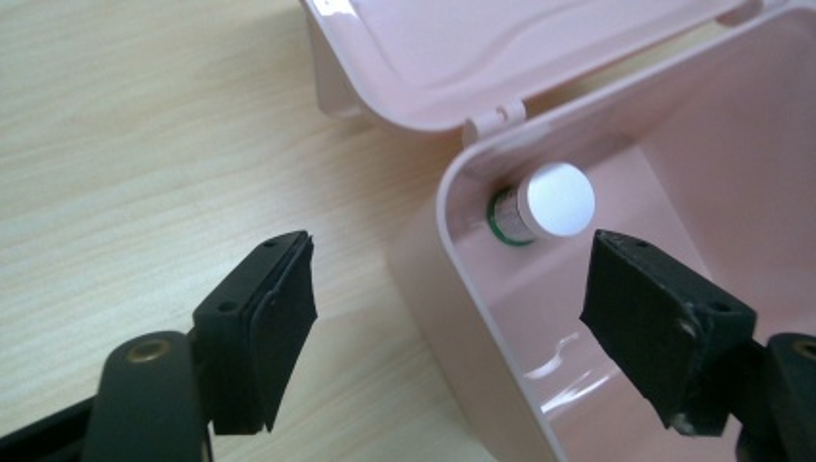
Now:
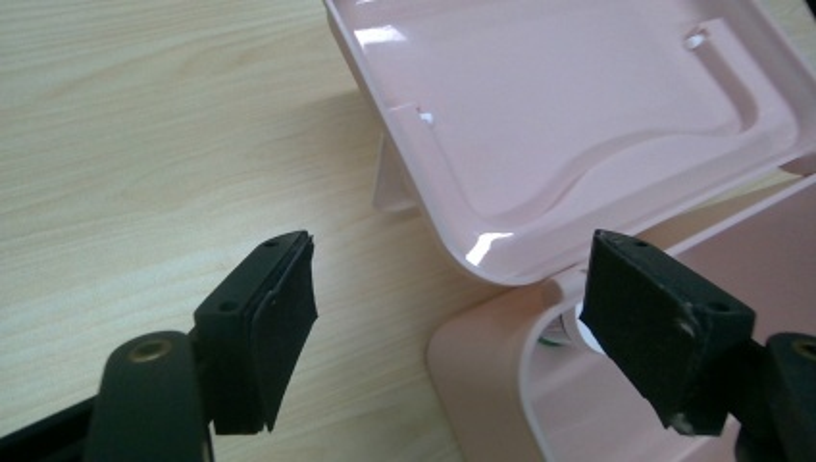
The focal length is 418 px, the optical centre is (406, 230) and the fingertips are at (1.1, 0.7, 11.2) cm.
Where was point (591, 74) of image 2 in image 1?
out of view
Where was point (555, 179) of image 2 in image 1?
[485, 50]
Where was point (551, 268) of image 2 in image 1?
[473, 113]
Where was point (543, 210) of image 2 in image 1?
[470, 74]
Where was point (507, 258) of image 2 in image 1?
[432, 115]
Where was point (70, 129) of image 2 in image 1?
[11, 58]
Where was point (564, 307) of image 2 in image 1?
[483, 145]
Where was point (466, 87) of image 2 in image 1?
out of view
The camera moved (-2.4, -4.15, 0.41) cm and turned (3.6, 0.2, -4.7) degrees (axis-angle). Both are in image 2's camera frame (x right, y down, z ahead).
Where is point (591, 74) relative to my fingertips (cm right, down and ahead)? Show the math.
Match in image 1: out of view, so can't triangulate
Depth by eye ≈ 20.3 cm
Right of the camera ≈ 9.1 cm
Down from the camera ≈ -7.7 cm
From the fingertips = (right, down, depth) - fingertips = (9.1, -7.7, 20.3) - (1.1, 0.7, 11.2) = (8.0, -8.4, 9.1) cm
Between the fingers? no
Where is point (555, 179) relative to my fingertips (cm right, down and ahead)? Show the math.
Match in image 1: (485, 50)
Lens distortion: small
Without the rotation = (485, 50) rotated by (-3.6, -0.2, 4.7) degrees = (495, 87)
Shift in y = 87 - 179 = -92 px
Pixels from centre = 87 - 230 = -143 px
Depth = (focal length * move down - pixels from centre * move ahead) / shift = (418 * (-4.15) - (-143) * 0.41) / (-92) = (-1734.7 - (-58.63)) / (-92) = -1676.07 / (-92) = 18.2 cm
Right of the camera = (x - centre x) * depth / focal length = (555 - 406) * 18.2 / 418 = 6.5 cm
Down from the camera = (y - centre y) * depth / focal length = (179 - 230) * 18.2 / 418 = -2.2 cm
From the fingertips = (right, down, depth) - fingertips = (6.5, -2.2, 18.2) - (1.1, 0.7, 11.2) = (5.4, -2.9, 7.0) cm
Between the fingers? no
